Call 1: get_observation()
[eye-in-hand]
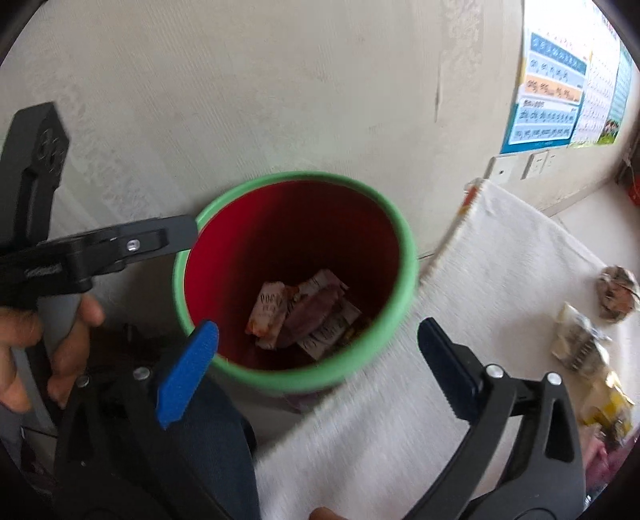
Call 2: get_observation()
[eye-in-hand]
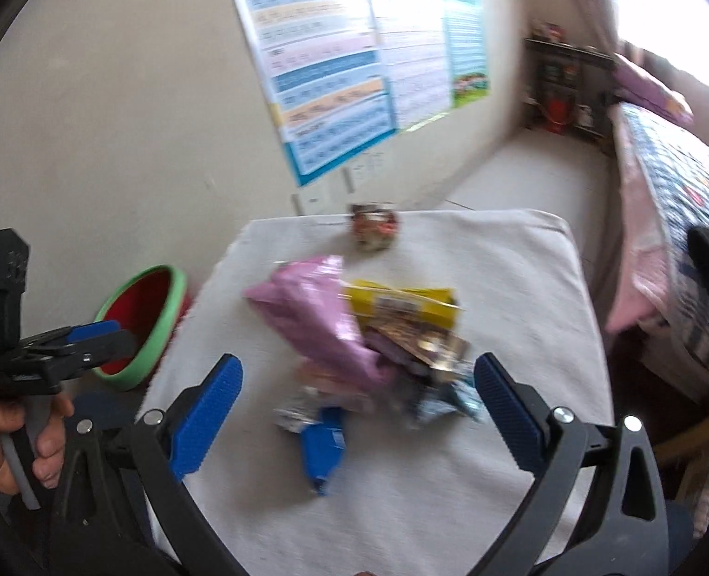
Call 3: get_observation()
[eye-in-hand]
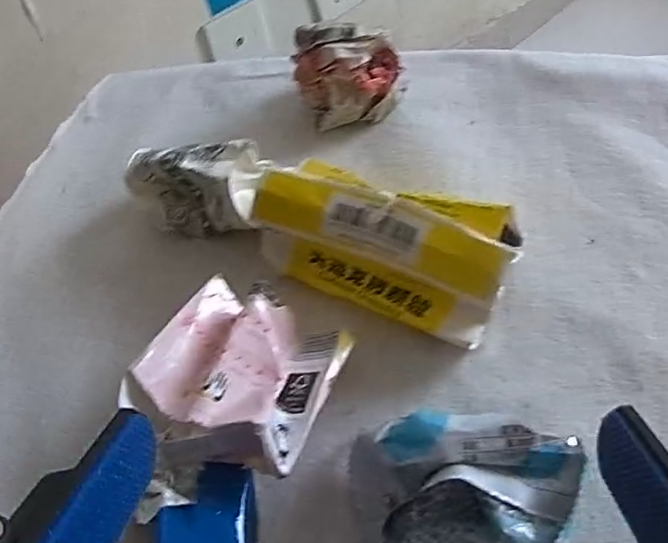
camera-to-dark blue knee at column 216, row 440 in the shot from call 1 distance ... 14.2 cm
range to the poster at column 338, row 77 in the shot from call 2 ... 58.2 cm
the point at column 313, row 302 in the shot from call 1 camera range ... 35.7 cm
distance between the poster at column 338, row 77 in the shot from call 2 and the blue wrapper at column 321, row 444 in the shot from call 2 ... 76.1 cm
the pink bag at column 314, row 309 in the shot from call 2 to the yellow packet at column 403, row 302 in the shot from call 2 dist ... 10.6 cm
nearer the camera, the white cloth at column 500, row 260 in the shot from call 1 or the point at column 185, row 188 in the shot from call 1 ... the white cloth at column 500, row 260 in the shot from call 1
